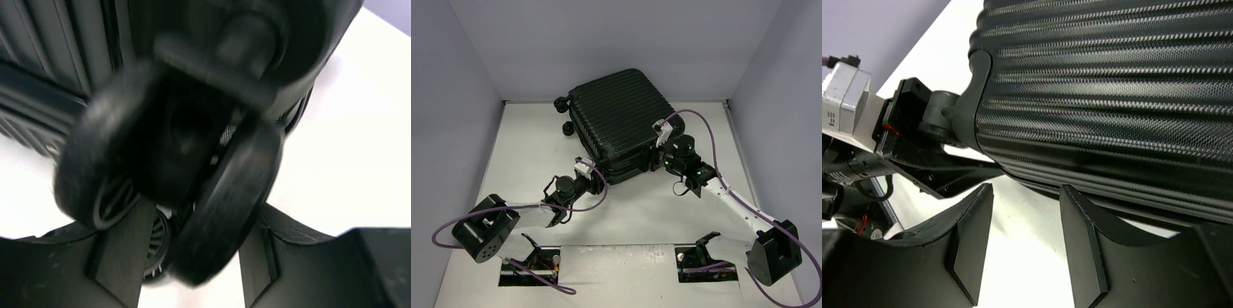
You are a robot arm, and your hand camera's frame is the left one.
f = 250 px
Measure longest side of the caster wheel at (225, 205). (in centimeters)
4.4 cm.
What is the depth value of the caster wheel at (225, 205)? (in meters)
0.057 m.
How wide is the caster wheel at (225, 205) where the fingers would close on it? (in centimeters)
1.3 cm.
